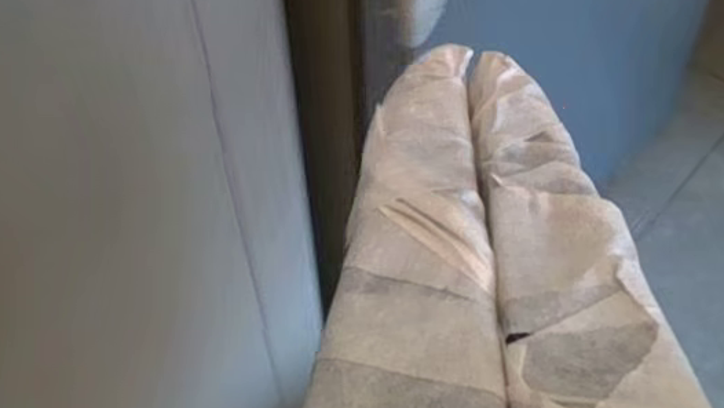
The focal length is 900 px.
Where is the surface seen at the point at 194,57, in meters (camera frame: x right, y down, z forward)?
(-0.104, -0.091, 0.553)

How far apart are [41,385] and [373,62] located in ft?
1.010

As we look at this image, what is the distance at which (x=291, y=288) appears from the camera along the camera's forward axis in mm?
825

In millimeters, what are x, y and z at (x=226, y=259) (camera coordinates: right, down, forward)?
(-107, 41, 714)

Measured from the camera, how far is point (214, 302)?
733 mm

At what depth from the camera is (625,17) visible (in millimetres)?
883

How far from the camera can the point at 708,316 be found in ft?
3.702

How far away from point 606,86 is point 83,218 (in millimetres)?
605

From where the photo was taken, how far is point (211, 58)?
1.852 feet

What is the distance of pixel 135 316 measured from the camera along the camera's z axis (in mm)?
655

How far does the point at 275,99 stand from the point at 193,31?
0.122m

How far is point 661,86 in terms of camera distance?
1.146 meters

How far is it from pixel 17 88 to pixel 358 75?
26.5 centimetres

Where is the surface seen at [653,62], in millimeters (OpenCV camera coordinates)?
(344, -170, 1065)

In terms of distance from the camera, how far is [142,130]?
0.549m

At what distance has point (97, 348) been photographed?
0.639 metres
